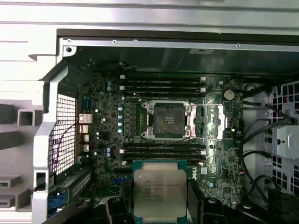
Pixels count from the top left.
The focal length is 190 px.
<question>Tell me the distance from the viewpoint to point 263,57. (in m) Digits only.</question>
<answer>0.239</answer>
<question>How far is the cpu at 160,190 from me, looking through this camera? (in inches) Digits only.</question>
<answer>5.8</answer>
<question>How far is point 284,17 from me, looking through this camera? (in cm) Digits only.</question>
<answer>38.3</answer>
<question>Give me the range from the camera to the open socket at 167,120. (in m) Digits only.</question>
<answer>0.350</answer>
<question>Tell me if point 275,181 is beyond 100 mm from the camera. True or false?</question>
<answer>true</answer>
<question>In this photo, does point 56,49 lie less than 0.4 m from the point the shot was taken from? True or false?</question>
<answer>true</answer>
